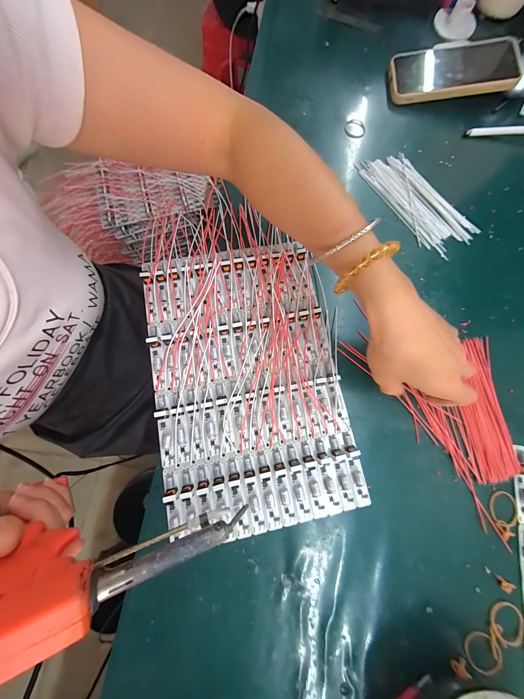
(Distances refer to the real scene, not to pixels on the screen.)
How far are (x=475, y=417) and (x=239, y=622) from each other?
11.86 inches

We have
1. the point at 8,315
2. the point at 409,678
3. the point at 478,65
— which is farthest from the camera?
the point at 478,65

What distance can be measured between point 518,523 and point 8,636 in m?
0.397

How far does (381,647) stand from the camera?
0.202m

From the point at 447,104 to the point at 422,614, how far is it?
0.603 m

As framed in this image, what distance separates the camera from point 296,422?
0.236m

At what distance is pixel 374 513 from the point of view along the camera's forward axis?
0.729 ft

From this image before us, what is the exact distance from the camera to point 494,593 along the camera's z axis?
8.38 inches

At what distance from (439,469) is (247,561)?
0.212 m

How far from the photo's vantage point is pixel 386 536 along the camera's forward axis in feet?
0.724

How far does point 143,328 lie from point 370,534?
36.9 centimetres

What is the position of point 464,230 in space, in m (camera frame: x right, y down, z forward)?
(0.255, -0.151, 0.284)

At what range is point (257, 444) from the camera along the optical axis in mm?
230

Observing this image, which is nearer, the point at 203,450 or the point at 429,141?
the point at 203,450

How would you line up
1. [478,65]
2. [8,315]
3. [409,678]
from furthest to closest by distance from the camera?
[478,65] > [409,678] > [8,315]

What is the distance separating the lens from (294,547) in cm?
21.3

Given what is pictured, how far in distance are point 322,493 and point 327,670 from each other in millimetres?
139

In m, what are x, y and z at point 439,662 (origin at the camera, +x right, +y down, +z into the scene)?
(0.158, 0.279, 0.201)

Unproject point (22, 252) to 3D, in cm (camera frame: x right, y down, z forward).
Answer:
(-18.5, -7.5, 17.3)

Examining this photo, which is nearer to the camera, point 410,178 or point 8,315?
point 8,315

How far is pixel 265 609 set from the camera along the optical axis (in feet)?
0.665

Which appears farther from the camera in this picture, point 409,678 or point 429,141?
point 429,141

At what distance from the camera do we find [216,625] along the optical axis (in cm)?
19.8
